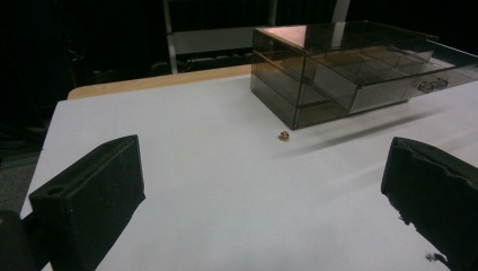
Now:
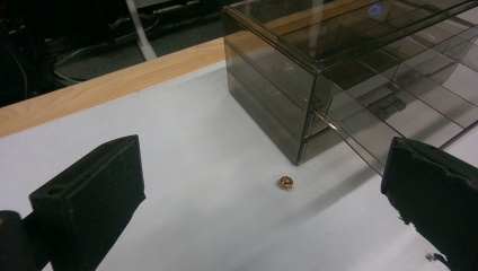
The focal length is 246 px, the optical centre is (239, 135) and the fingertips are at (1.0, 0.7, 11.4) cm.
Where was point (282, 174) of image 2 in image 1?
[281, 131]
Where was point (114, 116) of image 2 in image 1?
[167, 94]
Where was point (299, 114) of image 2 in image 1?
[296, 86]
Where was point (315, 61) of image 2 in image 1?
[306, 49]
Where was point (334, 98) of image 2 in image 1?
[318, 71]
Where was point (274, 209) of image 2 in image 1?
[273, 149]
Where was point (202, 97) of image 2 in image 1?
[230, 91]
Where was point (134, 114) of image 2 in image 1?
[181, 95]
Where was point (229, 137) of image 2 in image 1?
[247, 113]
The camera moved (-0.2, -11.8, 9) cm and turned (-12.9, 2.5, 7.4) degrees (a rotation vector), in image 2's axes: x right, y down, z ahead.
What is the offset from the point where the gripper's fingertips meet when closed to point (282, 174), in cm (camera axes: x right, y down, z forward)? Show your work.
Same point in image 1: (281, 131)
Lens distortion: small
Without the rotation = (281, 131) rotated by (12.9, -2.5, -7.4) degrees = (267, 70)
Shift in y = 70 - 174 = -104 px
Pixels from centre = 70 - 135 = -65 px
Depth = (focal length * move down - pixels from centre * move ahead) / shift = (246 * (-11.8) - (-65) * 9) / (-104) = (-2902.8 - (-585)) / (-104) = -2317.8 / (-104) = 22.3 cm
Right of the camera = (x - centre x) * depth / focal length = (282 - 239) * 22.3 / 246 = 3.9 cm
Down from the camera = (y - centre y) * depth / focal length = (174 - 135) * 22.3 / 246 = 3.5 cm
From the fingertips = (right, down, depth) - fingertips = (3.9, 3.5, 22.3) - (1.0, 0.7, 11.4) = (2.9, 2.8, 10.9) cm
Between the fingers? no
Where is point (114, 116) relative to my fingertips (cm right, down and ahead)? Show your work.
Same point in image 1: (167, 94)
Lens distortion: small
Without the rotation = (167, 94) rotated by (12.9, -2.5, -7.4) degrees = (141, 44)
Shift in y = 44 - 116 = -72 px
Pixels from centre = 44 - 135 = -91 px
Depth = (focal length * move down - pixels from centre * move ahead) / shift = (246 * (-11.8) - (-91) * 9) / (-72) = (-2902.8 - (-819)) / (-72) = -2083.8 / (-72) = 28.9 cm
Right of the camera = (x - centre x) * depth / focal length = (114 - 239) * 28.9 / 246 = -14.7 cm
Down from the camera = (y - centre y) * depth / focal length = (116 - 135) * 28.9 / 246 = -2.2 cm
From the fingertips = (right, down, depth) - fingertips = (-14.7, -2.2, 28.9) - (1.0, 0.7, 11.4) = (-15.7, -2.9, 17.5) cm
Between the fingers? no
